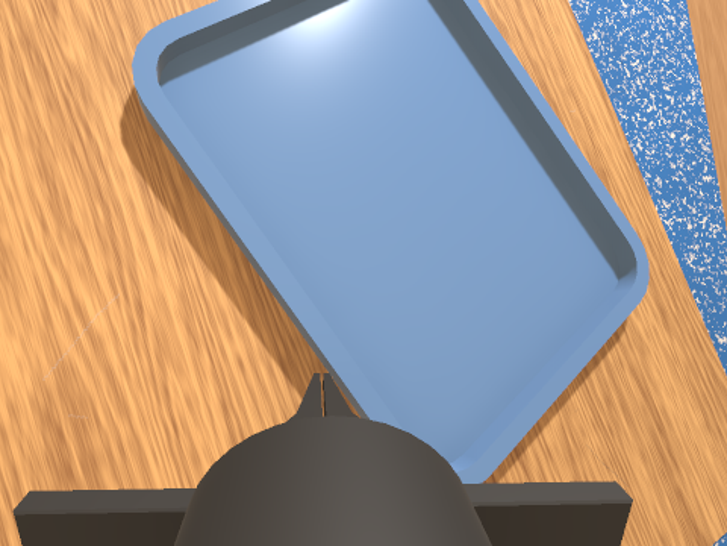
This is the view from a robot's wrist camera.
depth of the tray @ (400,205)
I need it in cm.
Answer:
17.4 cm
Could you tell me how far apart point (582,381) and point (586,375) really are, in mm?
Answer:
4 mm
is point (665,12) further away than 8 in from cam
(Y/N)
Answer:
Y
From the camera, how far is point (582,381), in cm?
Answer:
19.9 cm
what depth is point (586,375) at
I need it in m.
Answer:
0.201 m
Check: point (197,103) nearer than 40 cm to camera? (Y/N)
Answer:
Y
